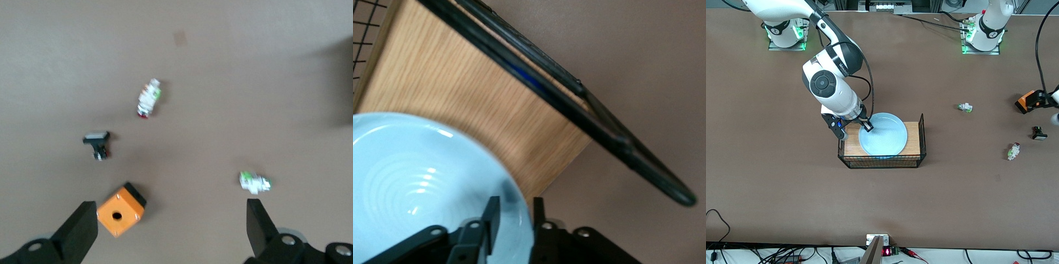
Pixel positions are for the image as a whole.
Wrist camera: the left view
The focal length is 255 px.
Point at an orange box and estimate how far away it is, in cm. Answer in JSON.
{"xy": [120, 210], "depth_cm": 52.9}
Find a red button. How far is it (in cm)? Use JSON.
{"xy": [149, 97], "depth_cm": 51.2}
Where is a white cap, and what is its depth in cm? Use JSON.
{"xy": [154, 83], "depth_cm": 52.3}
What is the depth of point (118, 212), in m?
0.538
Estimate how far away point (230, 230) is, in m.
0.594
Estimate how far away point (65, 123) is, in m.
0.571
